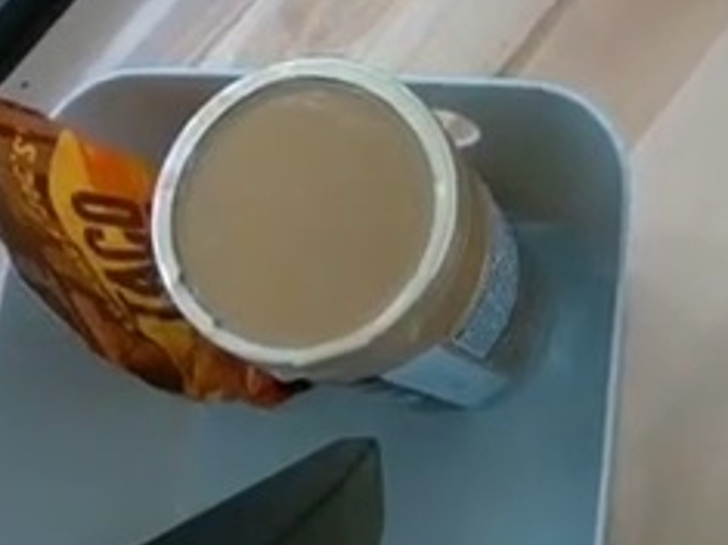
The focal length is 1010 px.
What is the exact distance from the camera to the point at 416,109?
0.613 ft

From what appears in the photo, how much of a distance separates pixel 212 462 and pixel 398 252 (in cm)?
14.1

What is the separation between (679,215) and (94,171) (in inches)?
6.09

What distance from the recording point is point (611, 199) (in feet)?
0.76

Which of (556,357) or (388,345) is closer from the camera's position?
(388,345)

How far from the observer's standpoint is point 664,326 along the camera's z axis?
27.6 cm

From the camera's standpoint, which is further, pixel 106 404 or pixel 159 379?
pixel 106 404

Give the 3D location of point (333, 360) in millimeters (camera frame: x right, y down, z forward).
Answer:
(-5, 16, 183)

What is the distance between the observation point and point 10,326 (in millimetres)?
247

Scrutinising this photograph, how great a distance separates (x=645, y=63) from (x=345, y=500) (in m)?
0.23

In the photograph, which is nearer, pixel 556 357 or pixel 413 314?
pixel 413 314

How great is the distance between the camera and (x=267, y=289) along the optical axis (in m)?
0.19

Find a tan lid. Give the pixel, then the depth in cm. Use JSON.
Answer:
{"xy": [314, 224], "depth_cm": 19.1}

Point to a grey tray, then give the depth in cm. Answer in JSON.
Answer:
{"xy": [577, 404], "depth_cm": 27.6}

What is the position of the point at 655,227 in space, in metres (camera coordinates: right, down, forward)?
(0.085, -0.013, 0.285)

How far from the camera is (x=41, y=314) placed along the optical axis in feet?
0.83

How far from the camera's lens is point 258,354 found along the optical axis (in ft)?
0.61

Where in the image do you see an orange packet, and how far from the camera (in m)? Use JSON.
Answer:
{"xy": [66, 227], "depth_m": 0.231}

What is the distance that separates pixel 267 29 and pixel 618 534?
0.19m

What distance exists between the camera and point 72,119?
25.5 centimetres
